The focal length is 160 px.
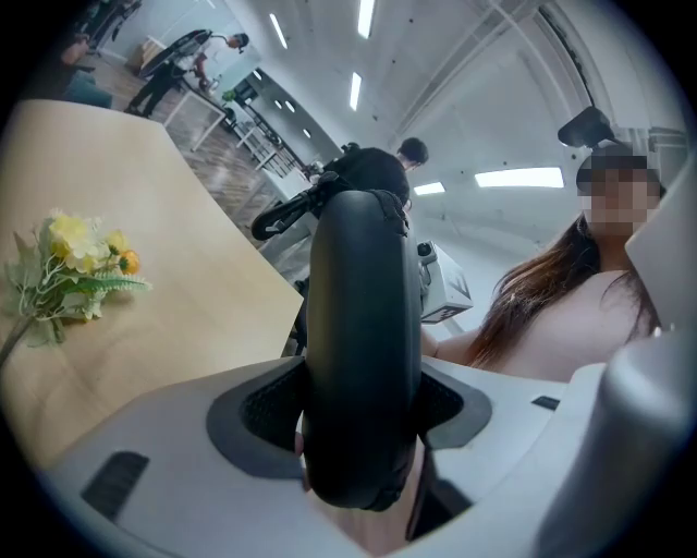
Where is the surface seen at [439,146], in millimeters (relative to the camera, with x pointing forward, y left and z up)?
(2413, -1673, 2447)

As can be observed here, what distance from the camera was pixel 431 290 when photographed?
170mm

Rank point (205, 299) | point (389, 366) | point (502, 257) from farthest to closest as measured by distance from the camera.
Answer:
1. point (502, 257)
2. point (205, 299)
3. point (389, 366)

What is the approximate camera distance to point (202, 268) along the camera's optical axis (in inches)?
11.67

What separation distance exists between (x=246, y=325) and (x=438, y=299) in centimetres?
37.5

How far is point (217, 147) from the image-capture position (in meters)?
2.090

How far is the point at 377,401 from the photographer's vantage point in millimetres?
65

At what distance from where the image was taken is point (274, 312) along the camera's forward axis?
431 millimetres

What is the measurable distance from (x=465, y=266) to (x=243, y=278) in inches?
138.26

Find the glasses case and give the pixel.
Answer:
(363, 304)

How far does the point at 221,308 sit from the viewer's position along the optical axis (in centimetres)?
29.3

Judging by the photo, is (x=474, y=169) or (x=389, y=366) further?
(x=474, y=169)

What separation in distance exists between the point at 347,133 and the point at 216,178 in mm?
3773

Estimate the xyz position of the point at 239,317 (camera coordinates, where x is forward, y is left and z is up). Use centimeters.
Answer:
(32.1, 24.7, -9.2)

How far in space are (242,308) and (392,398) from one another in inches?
15.30

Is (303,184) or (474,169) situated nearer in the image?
(303,184)

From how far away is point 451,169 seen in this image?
8.410ft

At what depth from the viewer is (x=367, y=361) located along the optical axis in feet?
0.224
